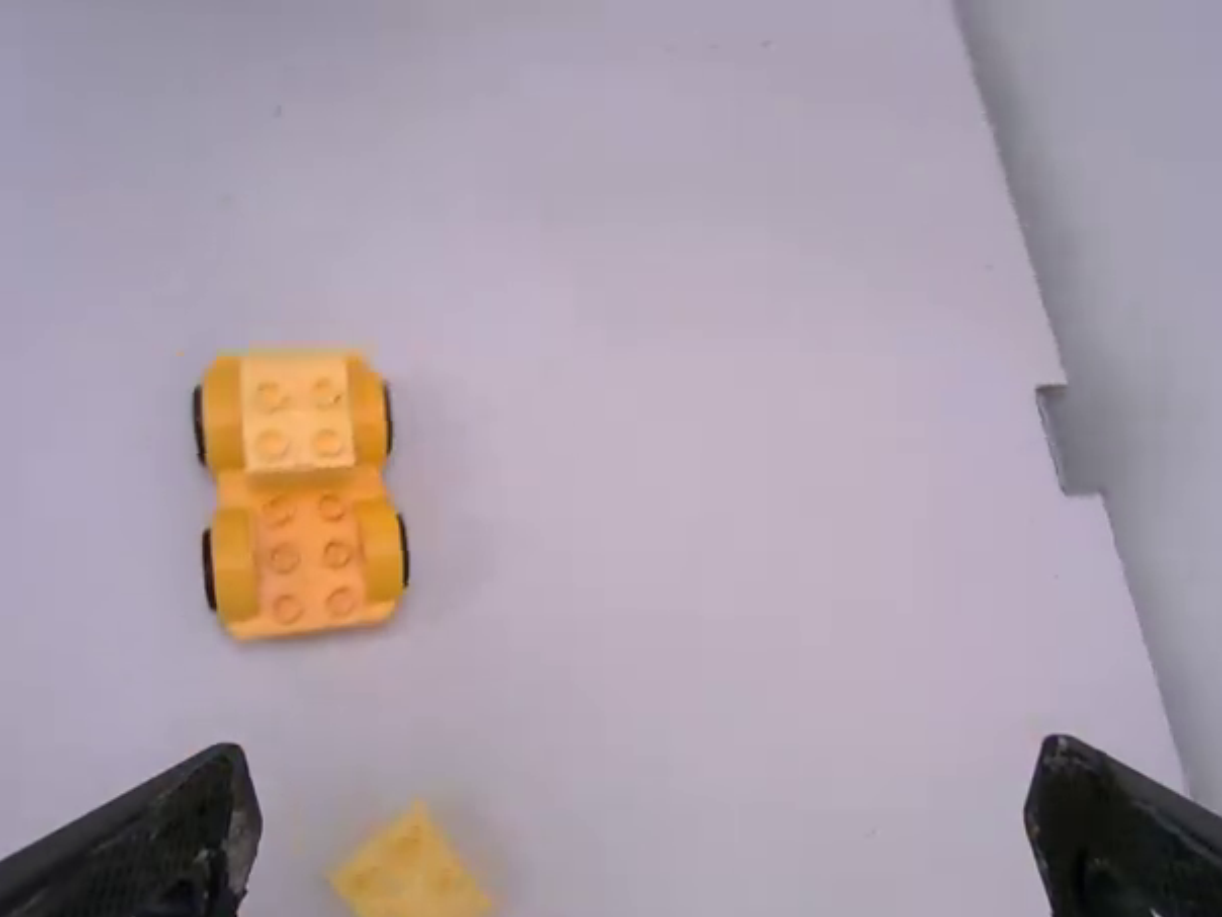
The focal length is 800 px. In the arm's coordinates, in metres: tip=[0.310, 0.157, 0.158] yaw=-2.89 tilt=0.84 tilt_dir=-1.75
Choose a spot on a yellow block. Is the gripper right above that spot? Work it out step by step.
Yellow block: pixel (411, 885)
Going straight down, the gripper lands at: (405, 752)
Offset right in the image ≈ 0.002 m
Offset up in the image ≈ -0.039 m
Image right, in the arm's axes = (cos(yaw), sin(yaw)) = (cos(-2.89), sin(-2.89)) = (-0.969, -0.249)
Image up, in the arm's axes = (-sin(yaw), cos(yaw)) = (0.249, -0.969)
Move = offset right × image right + offset up × image up = 0.002 × (-0.969, -0.249) + (-0.039) × (0.249, -0.969) = (-0.012, 0.037) m
Goal = tip + move = (0.310, 0.157) + (-0.012, 0.037) = (0.298, 0.194) m
Length of the move = √((-0.012)² + 0.037²) = 0.039 m
Lined up (within 0.02 m)? 0.039 ≥ 0.02, so no
